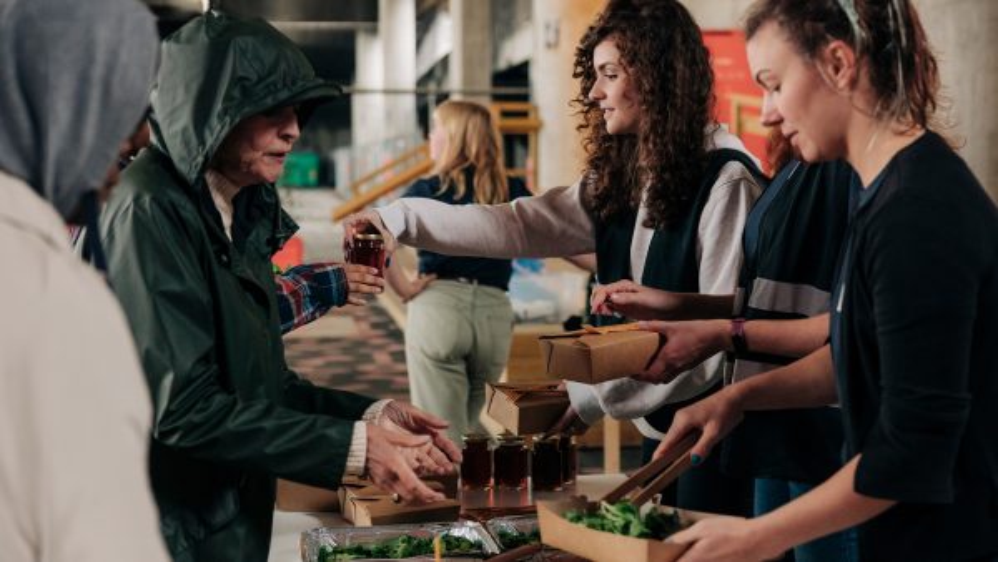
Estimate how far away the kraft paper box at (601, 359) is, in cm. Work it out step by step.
Edge pixels: (543, 350), (661, 343)
Actual size: about 21.9 cm
Apparent size = sqrt((661 - 543)^2 + (350 - 343)^2) = 118 px
Focal length: about 1310 px
Depth = focal length * actual size / apparent size = 1310 * 21.9 / 118 = 243.1 cm
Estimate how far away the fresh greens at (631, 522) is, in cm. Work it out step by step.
Edge pixels: (566, 511), (684, 527)
Actual size: about 18.5 cm
Apparent size = sqrt((684 - 566)^2 + (527 - 511)^2) = 119 px
Depth = focal length * actual size / apparent size = 1310 * 18.5 / 119 = 203.7 cm
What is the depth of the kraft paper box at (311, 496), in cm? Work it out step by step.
Edge pixels: (276, 495), (339, 501)
Actual size: about 14.6 cm
Apparent size = sqrt((339 - 276)^2 + (501 - 495)^2) = 63 px
Depth = focal length * actual size / apparent size = 1310 * 14.6 / 63 = 303.6 cm
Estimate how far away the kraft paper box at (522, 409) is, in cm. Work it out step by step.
Edge pixels: (485, 410), (568, 409)
Actual size: about 18.3 cm
Apparent size = sqrt((568 - 485)^2 + (410 - 409)^2) = 83 px
Depth = focal length * actual size / apparent size = 1310 * 18.3 / 83 = 288.8 cm
